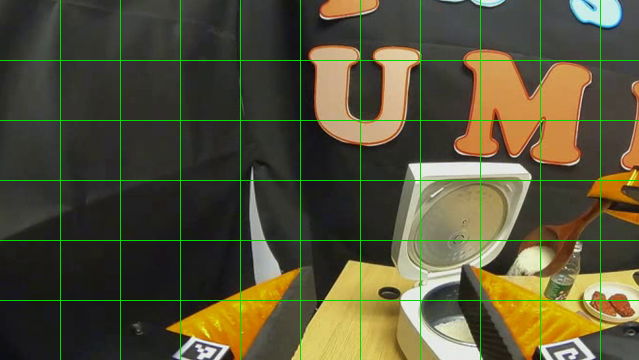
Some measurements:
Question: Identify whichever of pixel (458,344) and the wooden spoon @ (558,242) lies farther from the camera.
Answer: Pixel (458,344)

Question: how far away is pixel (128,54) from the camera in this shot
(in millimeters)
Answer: About 500 millimeters

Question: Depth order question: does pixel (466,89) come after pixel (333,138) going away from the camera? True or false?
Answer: False

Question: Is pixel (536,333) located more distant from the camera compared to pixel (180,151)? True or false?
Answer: False

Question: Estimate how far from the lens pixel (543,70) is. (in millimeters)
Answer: About 570 millimeters

